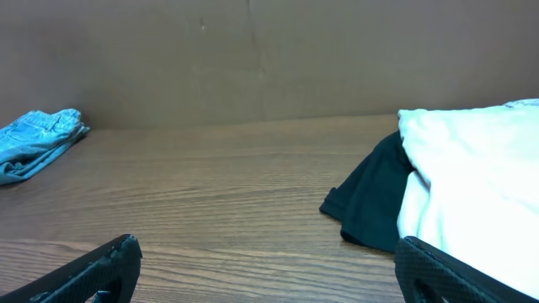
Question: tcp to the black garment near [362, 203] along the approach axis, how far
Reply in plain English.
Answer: The black garment lies ahead of the gripper tips, along the gripper axis, by 20.9 centimetres.

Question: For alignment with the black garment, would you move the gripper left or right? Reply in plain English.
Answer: To center on the black garment, the arm must translate right.

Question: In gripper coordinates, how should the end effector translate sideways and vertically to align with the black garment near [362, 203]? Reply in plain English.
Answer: Aligning the claw with the black garment near [362, 203] in the end effector's frame takes 11.7 centimetres right and 12.9 centimetres down.

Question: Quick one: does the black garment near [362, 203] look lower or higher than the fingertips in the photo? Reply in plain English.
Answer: The black garment near [362, 203] is higher in the photo.

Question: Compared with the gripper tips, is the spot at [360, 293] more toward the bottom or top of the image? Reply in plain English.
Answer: The spot at [360, 293] is nearer the bottom of the image than the gripper tips.

